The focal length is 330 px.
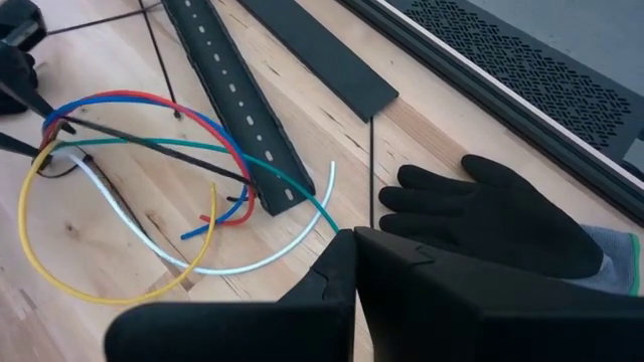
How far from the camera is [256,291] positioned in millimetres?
314

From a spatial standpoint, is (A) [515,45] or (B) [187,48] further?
(A) [515,45]

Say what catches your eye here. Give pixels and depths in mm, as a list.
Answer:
- thin black strip [371, 171]: 344 mm
- black work glove [493, 215]: 305 mm
- long black slotted bar [236, 96]: 377 mm

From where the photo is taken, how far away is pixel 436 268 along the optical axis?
0.061 meters

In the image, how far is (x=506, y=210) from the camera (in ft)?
1.003

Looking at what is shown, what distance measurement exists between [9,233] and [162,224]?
0.545 ft

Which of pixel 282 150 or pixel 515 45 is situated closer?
pixel 282 150

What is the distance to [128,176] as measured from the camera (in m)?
0.356

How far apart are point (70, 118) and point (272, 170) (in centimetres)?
19.6

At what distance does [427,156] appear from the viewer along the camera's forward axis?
0.347 meters

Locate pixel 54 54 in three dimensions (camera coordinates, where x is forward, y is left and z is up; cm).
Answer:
(41.2, 34.4, 16.4)

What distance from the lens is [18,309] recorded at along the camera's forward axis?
31.8 centimetres

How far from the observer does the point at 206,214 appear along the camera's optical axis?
339 millimetres

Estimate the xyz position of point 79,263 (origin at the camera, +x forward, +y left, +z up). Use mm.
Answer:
(330, 249, -83)

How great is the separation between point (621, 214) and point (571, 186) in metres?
0.050

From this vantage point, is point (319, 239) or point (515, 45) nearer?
point (319, 239)

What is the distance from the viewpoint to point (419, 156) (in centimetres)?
34.7

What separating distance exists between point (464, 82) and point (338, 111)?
0.144m
